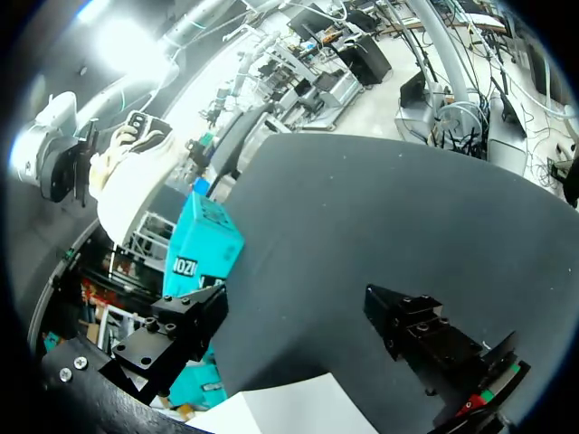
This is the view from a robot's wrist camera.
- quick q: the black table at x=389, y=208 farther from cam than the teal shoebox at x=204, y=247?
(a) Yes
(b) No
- (b) No
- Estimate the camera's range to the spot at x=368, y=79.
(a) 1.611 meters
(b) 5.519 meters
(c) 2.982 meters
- (a) 1.611 meters
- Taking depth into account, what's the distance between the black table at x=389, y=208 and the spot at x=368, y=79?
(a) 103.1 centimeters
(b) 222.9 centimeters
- (b) 222.9 centimeters
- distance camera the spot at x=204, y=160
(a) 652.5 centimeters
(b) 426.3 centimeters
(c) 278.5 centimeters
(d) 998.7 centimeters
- (b) 426.3 centimeters
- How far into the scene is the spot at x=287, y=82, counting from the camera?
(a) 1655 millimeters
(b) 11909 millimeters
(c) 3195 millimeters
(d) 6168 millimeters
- (c) 3195 millimeters
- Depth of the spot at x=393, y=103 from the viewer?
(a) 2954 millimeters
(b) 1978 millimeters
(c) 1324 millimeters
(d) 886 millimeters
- (c) 1324 millimeters
